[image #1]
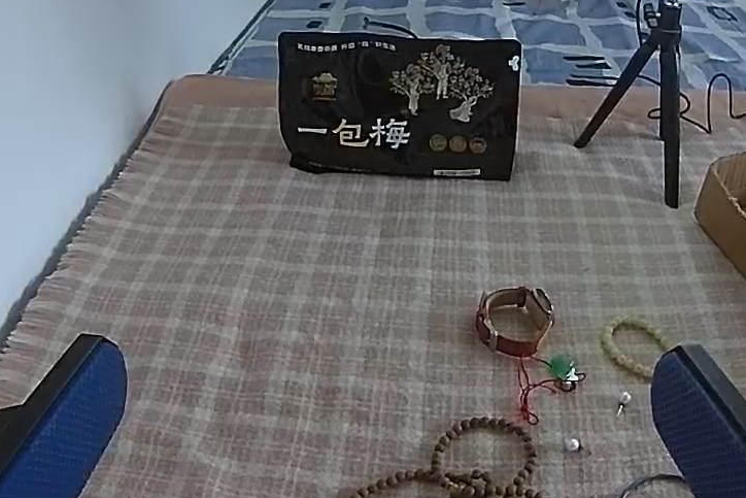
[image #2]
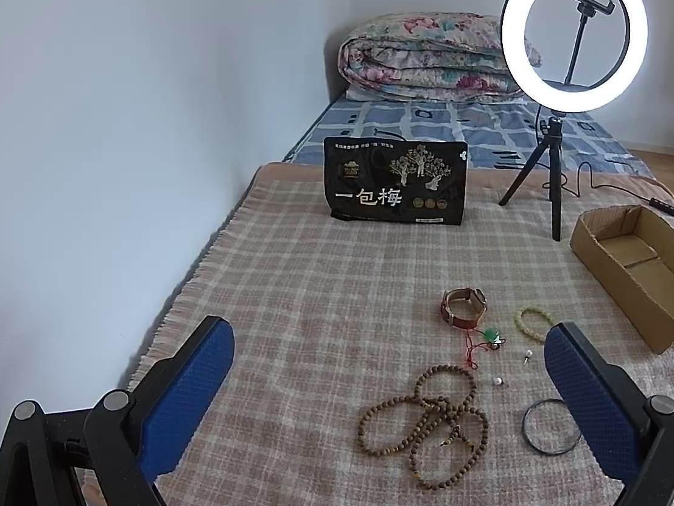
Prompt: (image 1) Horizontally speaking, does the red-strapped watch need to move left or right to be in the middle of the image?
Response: left

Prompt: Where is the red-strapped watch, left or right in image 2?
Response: right

